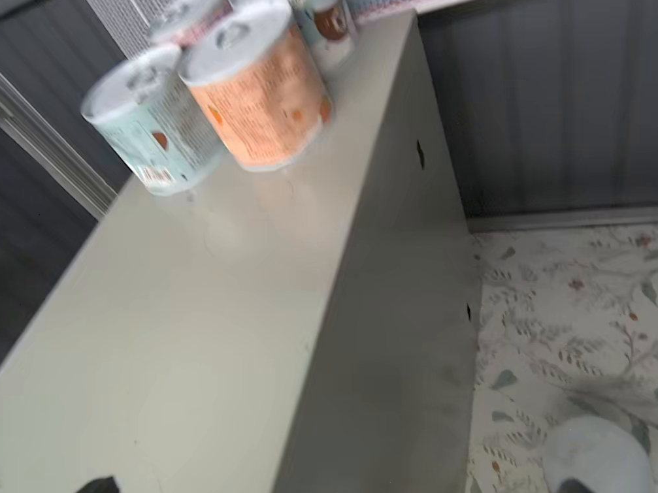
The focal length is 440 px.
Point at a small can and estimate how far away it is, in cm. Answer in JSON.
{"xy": [251, 77], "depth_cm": 23.7}
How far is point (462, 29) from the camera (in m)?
0.465
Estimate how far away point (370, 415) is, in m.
0.234
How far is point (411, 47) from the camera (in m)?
0.318
